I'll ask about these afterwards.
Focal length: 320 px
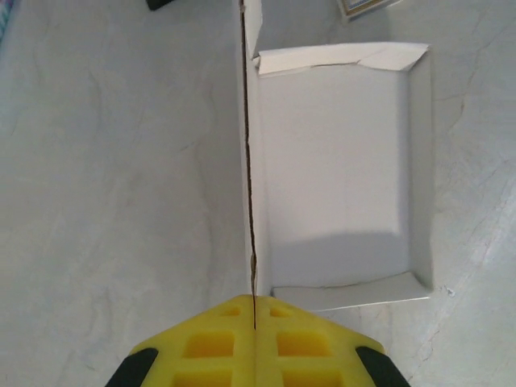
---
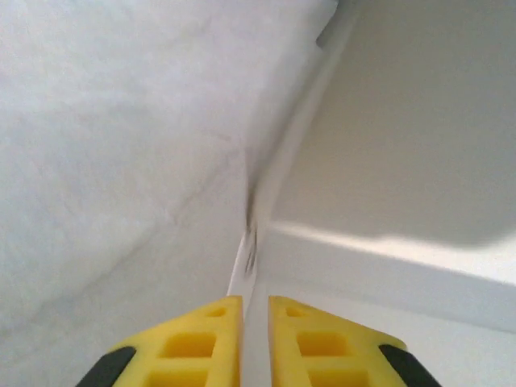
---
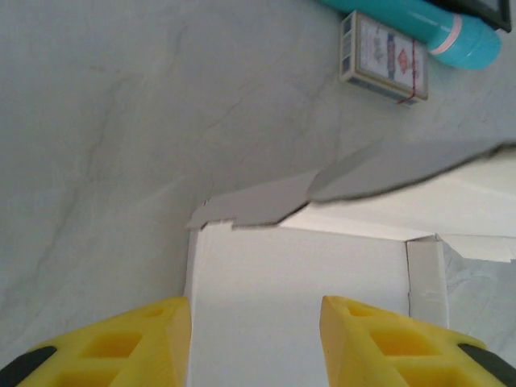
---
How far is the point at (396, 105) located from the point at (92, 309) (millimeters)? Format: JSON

{"result_mm": 298}

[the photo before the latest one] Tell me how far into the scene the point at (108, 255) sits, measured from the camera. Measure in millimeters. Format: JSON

{"result_mm": 158}

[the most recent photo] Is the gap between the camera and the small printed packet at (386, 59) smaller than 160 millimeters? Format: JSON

{"result": false}

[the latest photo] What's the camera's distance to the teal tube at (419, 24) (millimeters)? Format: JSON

{"result_mm": 286}

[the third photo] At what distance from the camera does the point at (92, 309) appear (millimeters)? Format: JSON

{"result_mm": 173}

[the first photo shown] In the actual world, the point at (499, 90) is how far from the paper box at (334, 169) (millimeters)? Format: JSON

{"result_mm": 145}

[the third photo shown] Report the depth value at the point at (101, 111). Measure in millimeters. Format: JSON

{"result_mm": 190}

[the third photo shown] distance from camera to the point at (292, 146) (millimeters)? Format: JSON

{"result_mm": 243}

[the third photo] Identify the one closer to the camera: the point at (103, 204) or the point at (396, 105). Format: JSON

{"result": "point at (103, 204)"}

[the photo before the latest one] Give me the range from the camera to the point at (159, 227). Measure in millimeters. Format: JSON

{"result_mm": 170}

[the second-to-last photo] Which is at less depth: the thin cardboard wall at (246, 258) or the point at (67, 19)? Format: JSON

{"result": "thin cardboard wall at (246, 258)"}

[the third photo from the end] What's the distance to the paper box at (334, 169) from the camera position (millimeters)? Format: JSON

{"result_mm": 292}

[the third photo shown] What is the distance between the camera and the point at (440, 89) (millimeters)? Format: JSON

{"result_mm": 333}

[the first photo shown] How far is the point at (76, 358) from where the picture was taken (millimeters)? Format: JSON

{"result_mm": 384}

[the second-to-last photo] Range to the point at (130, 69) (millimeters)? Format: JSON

{"result_mm": 233}

